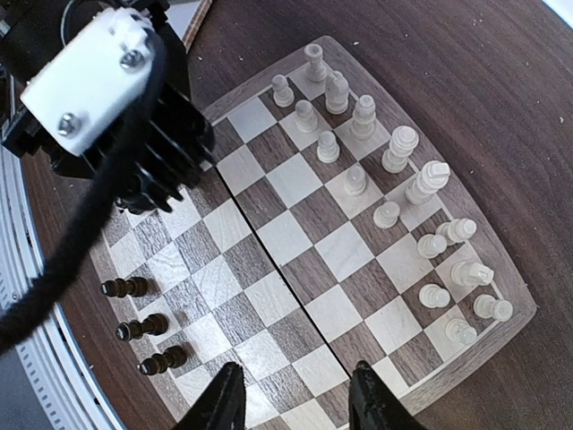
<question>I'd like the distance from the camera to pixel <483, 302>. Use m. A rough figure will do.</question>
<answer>Around 0.17 m.</answer>
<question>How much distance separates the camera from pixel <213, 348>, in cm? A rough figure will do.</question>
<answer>Its depth is about 20 cm.</answer>
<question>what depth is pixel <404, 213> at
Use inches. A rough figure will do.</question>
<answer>Depth: 8 in.</answer>
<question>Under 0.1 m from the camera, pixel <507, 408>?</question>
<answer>no</answer>
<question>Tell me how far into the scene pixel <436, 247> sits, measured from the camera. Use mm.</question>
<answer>That's 167 mm.</answer>
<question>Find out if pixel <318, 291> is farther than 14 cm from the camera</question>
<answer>yes</answer>
